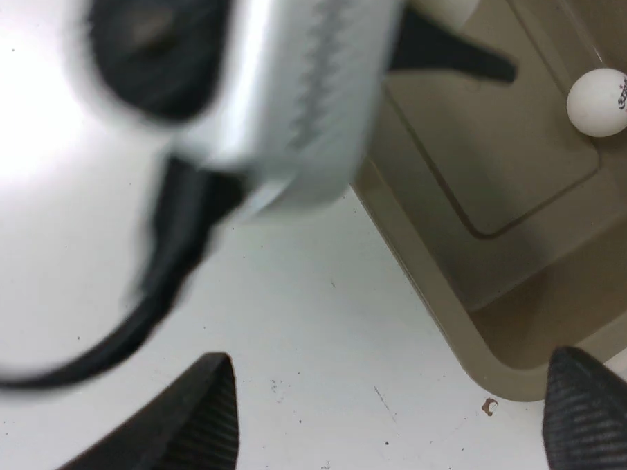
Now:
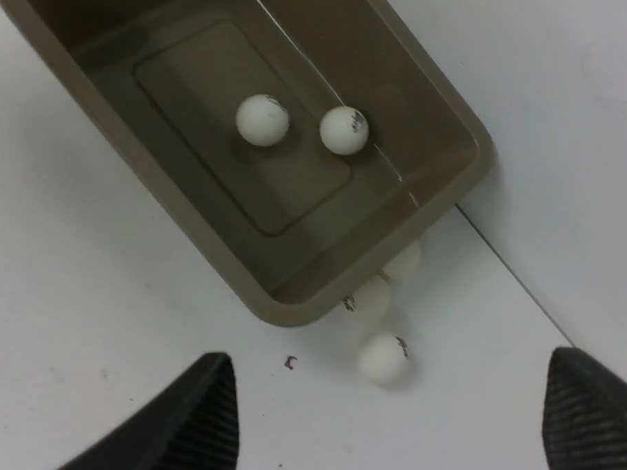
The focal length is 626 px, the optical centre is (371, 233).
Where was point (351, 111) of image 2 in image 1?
[619, 78]
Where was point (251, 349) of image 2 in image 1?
[442, 379]
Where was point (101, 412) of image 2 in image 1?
[261, 431]
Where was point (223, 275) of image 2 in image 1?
[433, 314]
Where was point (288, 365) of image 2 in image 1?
[486, 409]
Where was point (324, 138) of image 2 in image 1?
[571, 111]
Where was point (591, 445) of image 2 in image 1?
on the gripper
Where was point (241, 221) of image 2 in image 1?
[448, 214]
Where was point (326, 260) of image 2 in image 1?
[555, 284]
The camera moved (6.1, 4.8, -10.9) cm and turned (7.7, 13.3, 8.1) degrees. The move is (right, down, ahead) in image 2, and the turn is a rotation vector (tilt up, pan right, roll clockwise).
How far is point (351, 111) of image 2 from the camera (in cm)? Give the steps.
In image 1: (619, 78)
Lens distortion: small
With the camera's turn undone = (619, 78) rotated by (-7.7, -13.3, -8.1) degrees = (442, 150)
Disparity in x = 442 − 351 = 91 px
Pixels from centre = 442 − 371 = 71 px
Depth = (focal length × move right − pixels from centre × move ahead) ÷ disparity = (626 × 6.1 − 71 × (-10.9)) ÷ 91 = (3818.6 − (-773.9)) ÷ 91 = 4592.5 ÷ 91 = 50.5 cm
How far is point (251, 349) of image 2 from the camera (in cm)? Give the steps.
In image 1: (442, 379)
Lens distortion: small
With the camera's turn undone = (442, 379) rotated by (-7.7, -13.3, -8.1) degrees = (323, 469)
Disparity in y = 469 − 349 = 120 px
Pixels from centre = 469 − 233 = 236 px
Depth = (focal length × move down − pixels from centre × move ahead) ÷ disparity = (626 × 4.8 − 236 × (-10.9)) ÷ 120 = (3004.8 − (-2572.4)) ÷ 120 = 5577.2 ÷ 120 = 46.5 cm
